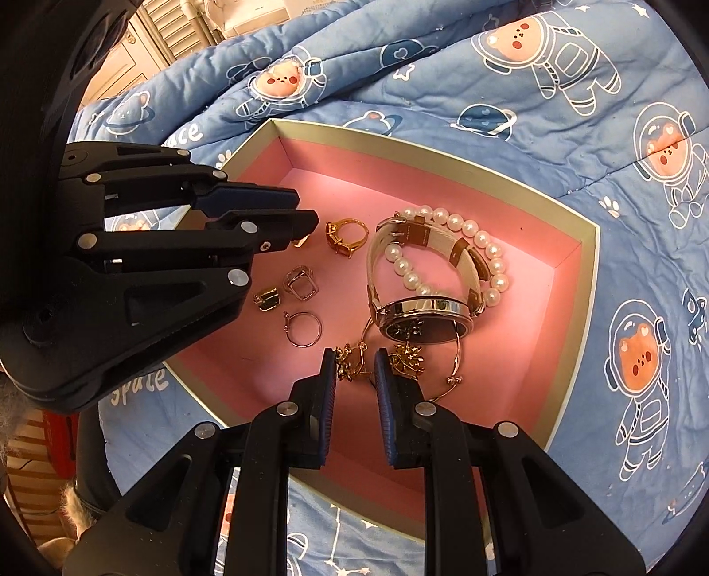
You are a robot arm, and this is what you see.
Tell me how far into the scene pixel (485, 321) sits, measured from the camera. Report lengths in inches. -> The depth is 5.1 inches.
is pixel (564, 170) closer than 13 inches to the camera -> Yes.
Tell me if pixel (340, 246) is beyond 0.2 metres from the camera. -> No.
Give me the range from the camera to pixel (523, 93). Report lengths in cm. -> 13.4 centimetres, roughly.
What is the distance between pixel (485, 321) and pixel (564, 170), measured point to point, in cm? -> Roughly 14.2 centimetres in a straight line.
